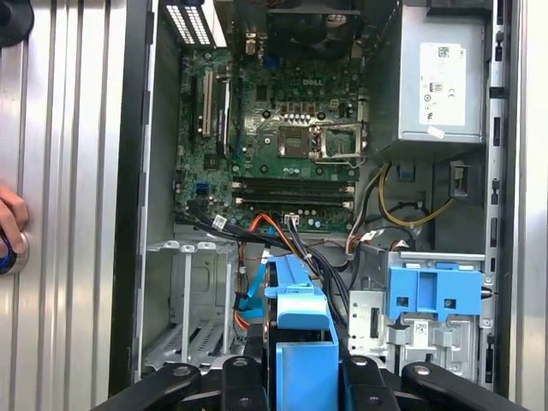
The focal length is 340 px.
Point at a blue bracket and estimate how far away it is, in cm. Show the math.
Position in the image: (442, 291)
Endpoints: (389, 290), (481, 292)
Size in pixels = sqrt((481 - 389)**2 + (292 - 290)**2) = 92 px
True size ~ 8.2 cm
Distance = focal length * true size / size in pixels = 340 * 8.2 / 92 = 30.3 cm
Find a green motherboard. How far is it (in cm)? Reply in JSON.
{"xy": [271, 130], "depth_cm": 46.2}
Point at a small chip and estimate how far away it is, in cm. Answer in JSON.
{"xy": [211, 162], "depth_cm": 46.1}
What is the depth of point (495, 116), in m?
0.31
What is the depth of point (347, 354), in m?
0.12
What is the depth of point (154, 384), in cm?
10.1
